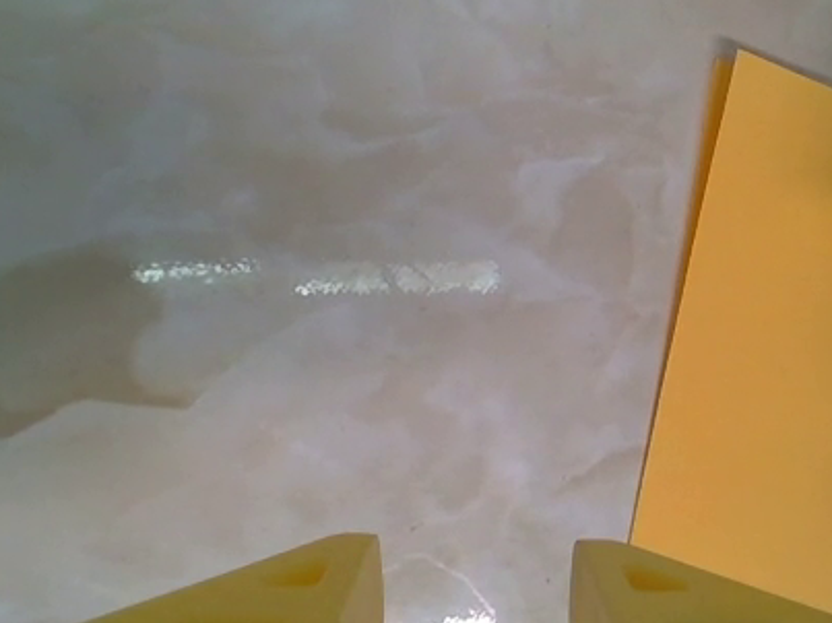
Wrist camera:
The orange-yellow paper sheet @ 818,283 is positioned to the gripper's right.
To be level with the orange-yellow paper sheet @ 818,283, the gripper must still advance 11.6 centimetres.
